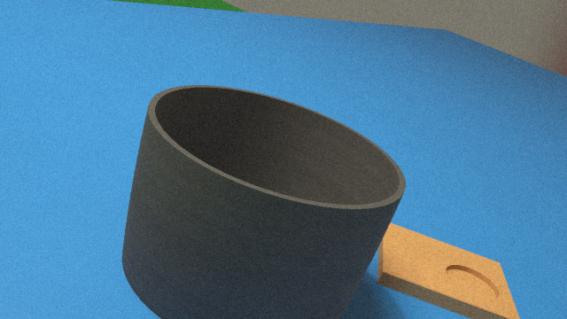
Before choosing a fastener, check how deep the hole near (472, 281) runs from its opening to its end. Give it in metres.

Around 0.004 metres.

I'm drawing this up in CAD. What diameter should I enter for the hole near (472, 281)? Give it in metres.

Around 0.035 metres.

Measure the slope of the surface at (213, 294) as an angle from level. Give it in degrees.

Around 86°.

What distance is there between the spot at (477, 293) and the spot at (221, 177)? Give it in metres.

Around 0.213 metres.

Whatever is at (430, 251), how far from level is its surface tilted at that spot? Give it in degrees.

Around 0°.

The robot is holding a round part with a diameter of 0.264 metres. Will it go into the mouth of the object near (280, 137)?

No.

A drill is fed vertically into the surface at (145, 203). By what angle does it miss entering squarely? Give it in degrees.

Around 87°.

